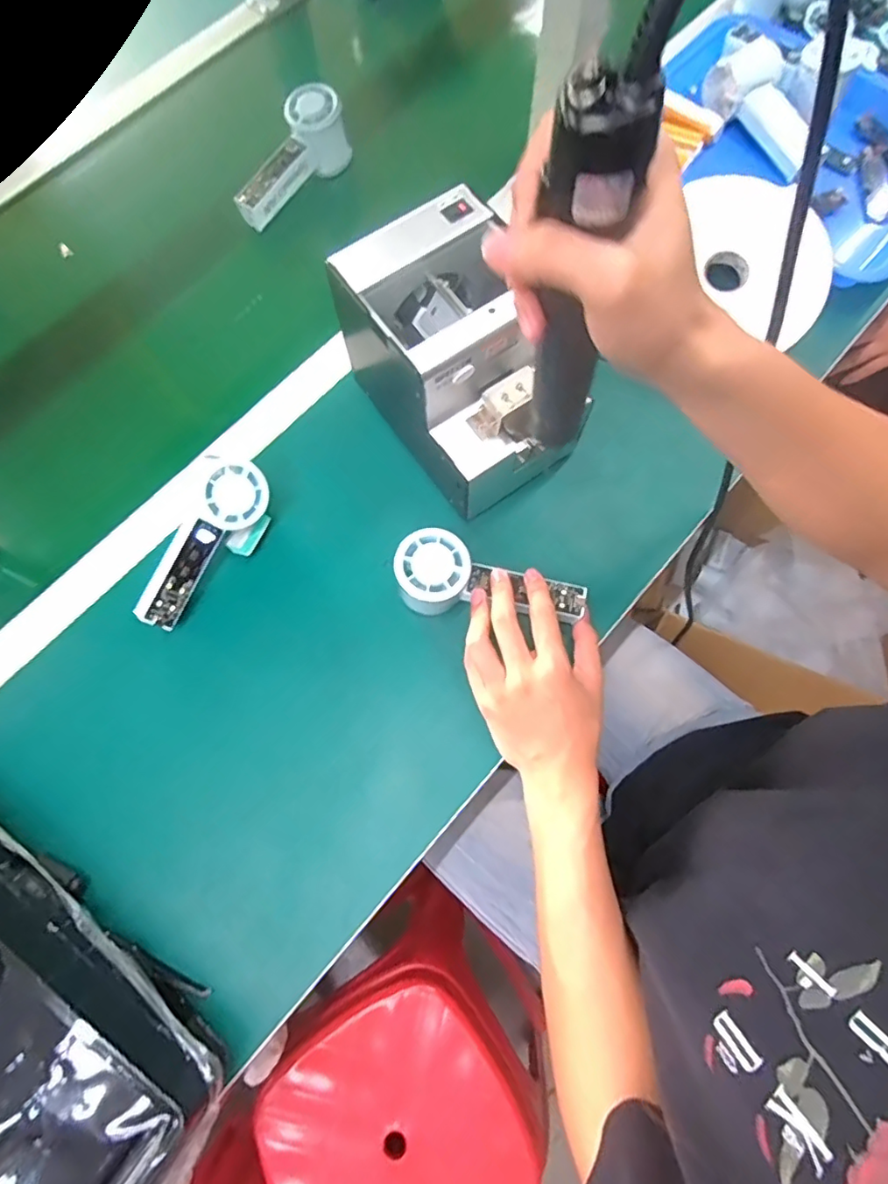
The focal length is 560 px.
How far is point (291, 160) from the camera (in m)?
0.581
